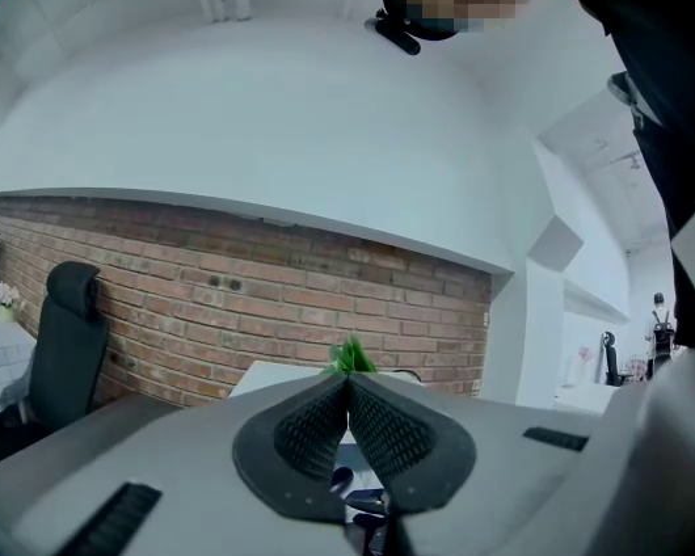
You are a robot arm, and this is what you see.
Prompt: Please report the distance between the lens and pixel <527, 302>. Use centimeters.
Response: 64.4 centimeters

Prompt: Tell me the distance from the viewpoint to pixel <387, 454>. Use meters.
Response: 0.070 meters

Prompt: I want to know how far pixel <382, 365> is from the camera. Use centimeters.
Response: 66.4 centimeters

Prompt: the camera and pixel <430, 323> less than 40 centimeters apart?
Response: No

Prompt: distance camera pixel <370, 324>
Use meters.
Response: 0.674 meters

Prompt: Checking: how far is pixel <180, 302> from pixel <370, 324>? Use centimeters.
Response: 64.5 centimeters

